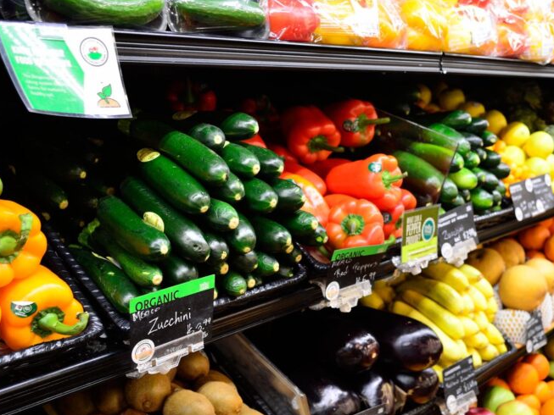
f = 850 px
how much farther the red bell pepper at 355,121 is than the green and white label at 64,68 - 550 mm
how much farther pixel 294,12 is than pixel 65,2 - 232 mm
the red bell pepper at 355,121 → the green and white label at 64,68 length - 619 mm
distance from camera to pixel 179,173 - 937 mm
pixel 12,124 depth from viewpoint - 1001 mm
spatial distance pixel 179,173 to pixel 65,2 - 228 mm
